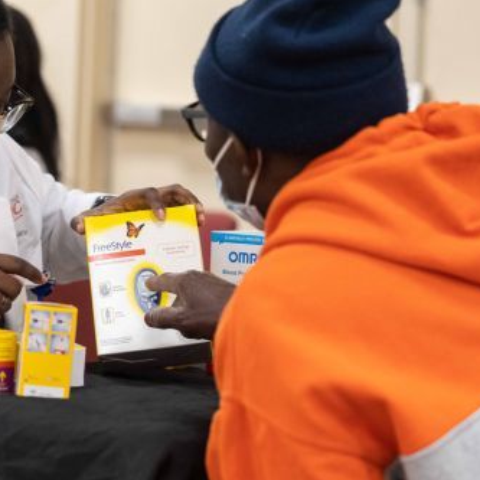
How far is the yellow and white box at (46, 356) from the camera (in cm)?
162.6
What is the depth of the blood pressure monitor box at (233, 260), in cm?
194.7
